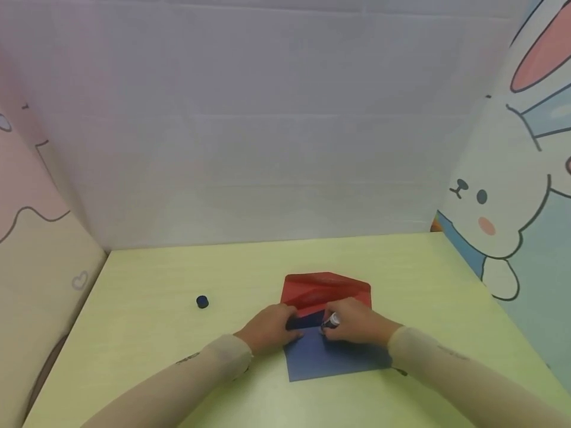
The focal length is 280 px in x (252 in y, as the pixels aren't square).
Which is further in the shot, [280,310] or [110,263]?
[110,263]

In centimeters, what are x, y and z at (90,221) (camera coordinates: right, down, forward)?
(-50.7, 2.2, 73.2)

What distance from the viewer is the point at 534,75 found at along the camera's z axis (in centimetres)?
51.6

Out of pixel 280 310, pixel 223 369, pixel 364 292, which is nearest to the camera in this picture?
pixel 223 369

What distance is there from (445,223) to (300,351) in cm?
57.2

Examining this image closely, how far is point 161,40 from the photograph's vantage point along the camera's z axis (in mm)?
529

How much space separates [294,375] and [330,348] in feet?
0.313

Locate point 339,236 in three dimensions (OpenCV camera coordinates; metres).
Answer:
(0.162, 0.076, 0.854)

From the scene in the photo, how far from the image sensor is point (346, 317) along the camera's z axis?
564 millimetres

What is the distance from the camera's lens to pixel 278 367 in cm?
57.6

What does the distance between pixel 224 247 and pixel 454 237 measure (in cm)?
64.7

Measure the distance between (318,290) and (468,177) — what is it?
499mm

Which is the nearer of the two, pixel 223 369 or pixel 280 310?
pixel 223 369

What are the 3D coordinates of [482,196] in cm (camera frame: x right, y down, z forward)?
(46.2, -4.6, 67.3)

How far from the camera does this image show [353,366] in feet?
1.886

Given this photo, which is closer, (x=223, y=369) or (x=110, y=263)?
(x=223, y=369)

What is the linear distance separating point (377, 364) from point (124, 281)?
1.996 ft

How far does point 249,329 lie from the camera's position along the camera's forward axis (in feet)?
1.776

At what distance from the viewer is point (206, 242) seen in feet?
2.519

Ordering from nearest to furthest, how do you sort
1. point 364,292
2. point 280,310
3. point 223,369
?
point 223,369, point 280,310, point 364,292

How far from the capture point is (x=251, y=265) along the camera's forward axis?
0.737 metres

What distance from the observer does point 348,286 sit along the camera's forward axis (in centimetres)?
70.1

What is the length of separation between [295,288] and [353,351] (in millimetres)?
193
